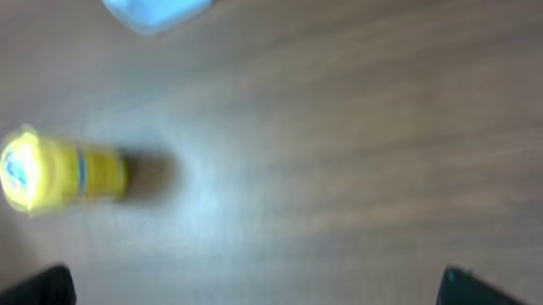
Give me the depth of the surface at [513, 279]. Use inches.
9.7 in
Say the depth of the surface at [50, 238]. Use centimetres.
39.3 cm
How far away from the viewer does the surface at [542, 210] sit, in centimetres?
24.4 cm
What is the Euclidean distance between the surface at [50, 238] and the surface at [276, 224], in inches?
10.1 in
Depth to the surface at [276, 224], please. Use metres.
0.306 m
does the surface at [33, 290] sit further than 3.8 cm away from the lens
yes
